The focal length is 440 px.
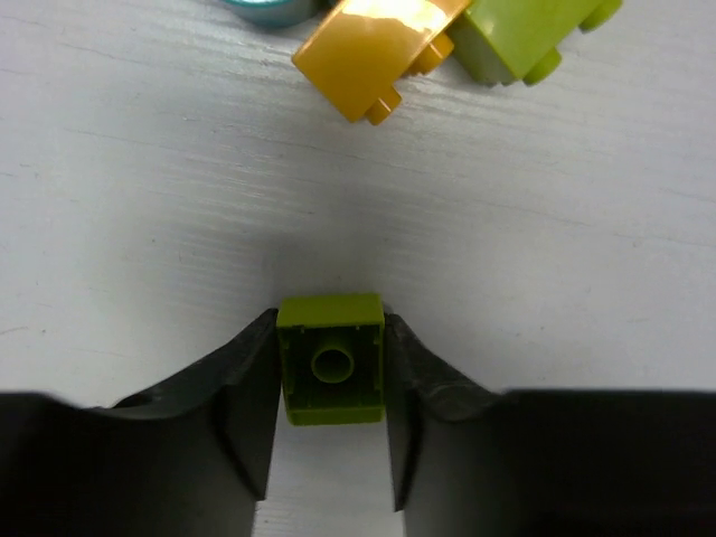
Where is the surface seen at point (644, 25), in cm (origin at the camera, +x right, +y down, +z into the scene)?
(8.1, -6.8, 11.9)

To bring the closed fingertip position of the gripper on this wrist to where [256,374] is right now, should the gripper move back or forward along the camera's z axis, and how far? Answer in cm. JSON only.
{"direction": "back", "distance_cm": 4.8}

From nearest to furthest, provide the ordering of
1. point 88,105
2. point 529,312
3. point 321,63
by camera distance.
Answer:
point 321,63 < point 88,105 < point 529,312

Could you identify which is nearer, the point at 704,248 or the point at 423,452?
the point at 423,452

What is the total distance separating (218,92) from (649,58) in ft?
0.401

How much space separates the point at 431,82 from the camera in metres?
0.124

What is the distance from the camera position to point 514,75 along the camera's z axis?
95 mm

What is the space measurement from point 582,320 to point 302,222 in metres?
0.104

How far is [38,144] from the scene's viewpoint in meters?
0.129

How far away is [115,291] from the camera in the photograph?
0.484 feet

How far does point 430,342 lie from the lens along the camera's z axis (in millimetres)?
157

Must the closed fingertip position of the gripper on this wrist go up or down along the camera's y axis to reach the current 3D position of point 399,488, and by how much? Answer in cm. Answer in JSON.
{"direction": "down", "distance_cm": 2.9}

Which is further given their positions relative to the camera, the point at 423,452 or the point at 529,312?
the point at 529,312

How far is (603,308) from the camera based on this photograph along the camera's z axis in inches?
6.00

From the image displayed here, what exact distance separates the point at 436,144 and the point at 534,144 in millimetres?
29

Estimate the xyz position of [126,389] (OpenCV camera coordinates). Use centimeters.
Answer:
(-8.3, 4.4, 16.3)

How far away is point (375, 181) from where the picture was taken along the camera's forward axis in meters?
0.135

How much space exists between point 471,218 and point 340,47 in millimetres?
69

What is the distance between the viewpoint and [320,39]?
9.2 centimetres

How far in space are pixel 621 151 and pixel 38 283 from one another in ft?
0.630

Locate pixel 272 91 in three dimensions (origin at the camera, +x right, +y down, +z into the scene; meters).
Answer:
(-0.022, -0.052, 0.125)

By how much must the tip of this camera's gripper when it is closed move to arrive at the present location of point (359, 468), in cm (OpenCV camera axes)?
(0.9, 6.3, 3.0)

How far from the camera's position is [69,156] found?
0.428ft

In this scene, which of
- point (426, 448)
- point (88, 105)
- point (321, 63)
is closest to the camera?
point (426, 448)

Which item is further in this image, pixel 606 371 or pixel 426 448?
pixel 606 371

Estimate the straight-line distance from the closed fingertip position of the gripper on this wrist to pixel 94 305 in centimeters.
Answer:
8.2

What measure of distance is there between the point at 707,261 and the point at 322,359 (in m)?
0.133
